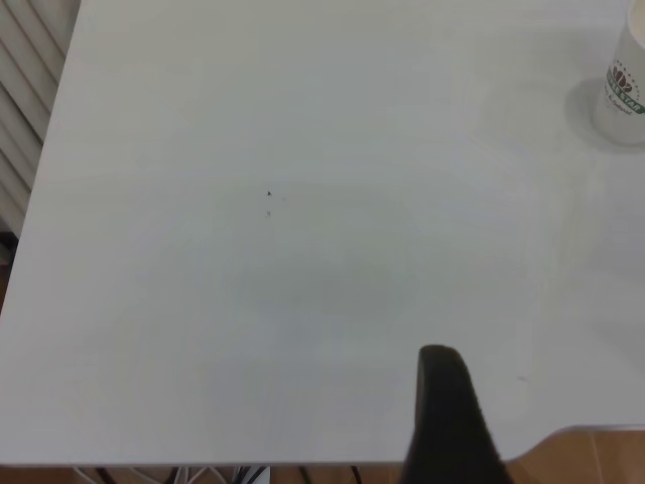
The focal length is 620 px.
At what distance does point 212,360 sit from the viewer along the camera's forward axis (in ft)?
1.625

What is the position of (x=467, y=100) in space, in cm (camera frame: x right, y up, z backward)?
(13.5, 14.7, -60.8)

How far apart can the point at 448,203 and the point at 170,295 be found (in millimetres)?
257

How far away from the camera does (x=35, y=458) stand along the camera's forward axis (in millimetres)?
465

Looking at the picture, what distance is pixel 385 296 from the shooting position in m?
0.516

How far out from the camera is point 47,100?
2.566 feet

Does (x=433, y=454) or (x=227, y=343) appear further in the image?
(x=227, y=343)

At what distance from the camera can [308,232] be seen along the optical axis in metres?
0.546

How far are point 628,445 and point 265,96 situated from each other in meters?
1.068

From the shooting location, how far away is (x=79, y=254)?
0.542m

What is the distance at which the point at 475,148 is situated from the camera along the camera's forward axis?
58.2 centimetres

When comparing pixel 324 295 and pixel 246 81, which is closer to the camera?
pixel 324 295

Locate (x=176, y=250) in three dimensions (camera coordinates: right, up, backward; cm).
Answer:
(-13.4, -0.1, -54.2)

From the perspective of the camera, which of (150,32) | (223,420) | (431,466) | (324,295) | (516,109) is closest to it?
(431,466)

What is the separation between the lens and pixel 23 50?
725mm

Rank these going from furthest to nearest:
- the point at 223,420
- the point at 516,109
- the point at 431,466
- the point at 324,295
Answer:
the point at 516,109 > the point at 324,295 > the point at 223,420 > the point at 431,466

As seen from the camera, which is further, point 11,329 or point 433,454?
point 11,329

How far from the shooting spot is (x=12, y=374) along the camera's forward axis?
49.5cm

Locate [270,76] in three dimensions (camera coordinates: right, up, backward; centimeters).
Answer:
(-6.0, 17.6, -63.0)

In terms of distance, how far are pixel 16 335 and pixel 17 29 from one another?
389 millimetres

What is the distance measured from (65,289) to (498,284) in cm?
36.5

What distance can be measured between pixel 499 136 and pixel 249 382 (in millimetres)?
324

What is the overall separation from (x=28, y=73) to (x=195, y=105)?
0.265 metres
